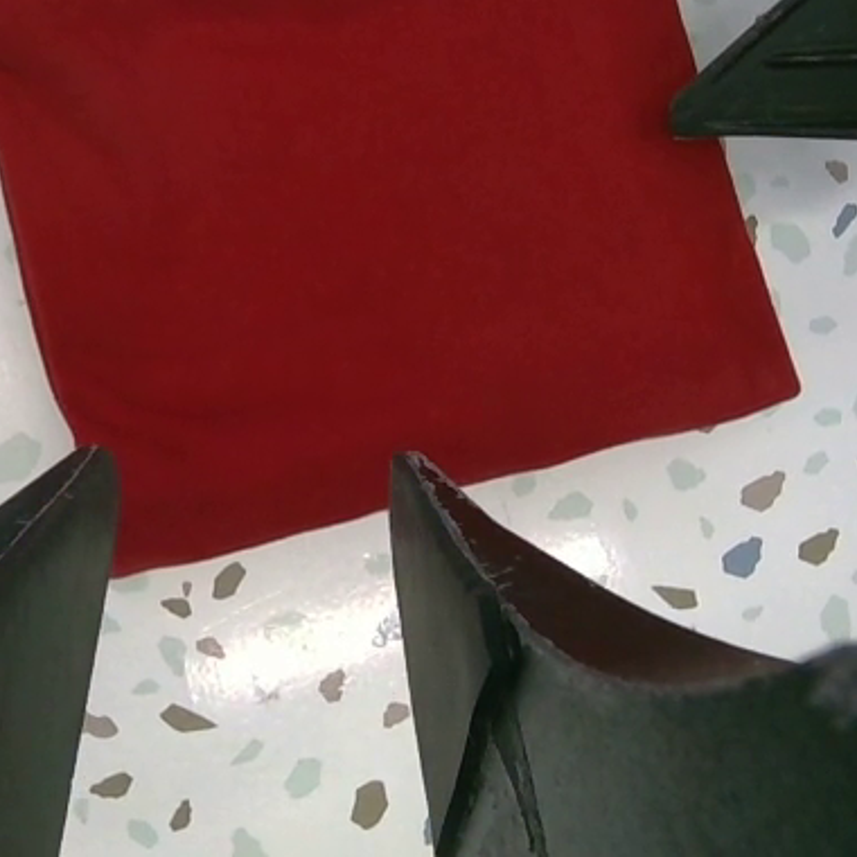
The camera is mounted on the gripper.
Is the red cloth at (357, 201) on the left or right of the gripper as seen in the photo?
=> right
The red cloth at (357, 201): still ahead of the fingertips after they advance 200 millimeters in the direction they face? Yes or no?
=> no
